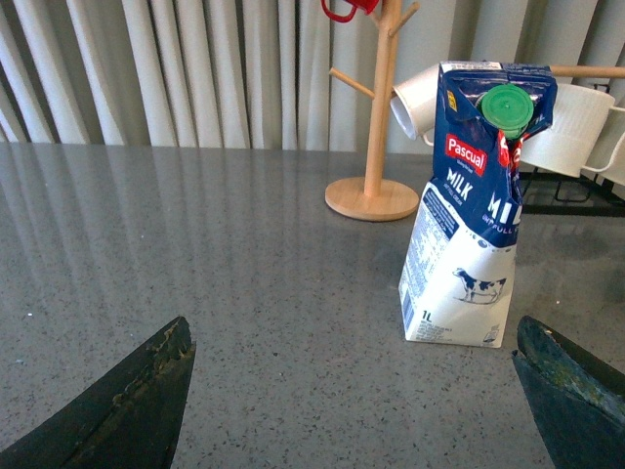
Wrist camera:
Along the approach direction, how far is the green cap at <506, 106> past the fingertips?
About 162 millimetres.
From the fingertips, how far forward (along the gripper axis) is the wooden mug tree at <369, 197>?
404 millimetres.
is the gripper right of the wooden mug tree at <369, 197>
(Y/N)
N
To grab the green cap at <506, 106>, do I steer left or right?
Confirmed: right.
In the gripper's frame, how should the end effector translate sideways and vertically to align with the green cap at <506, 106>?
To center the green cap at <506, 106> on the tool axis, the gripper moves 107 millimetres to the right and 23 millimetres up.
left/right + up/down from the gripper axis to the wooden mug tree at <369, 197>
Go 69 millimetres to the right and 143 millimetres down.
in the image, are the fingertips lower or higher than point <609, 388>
The fingertips are higher in the image.
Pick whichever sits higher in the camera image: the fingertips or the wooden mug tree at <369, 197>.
The wooden mug tree at <369, 197> is higher in the camera image.
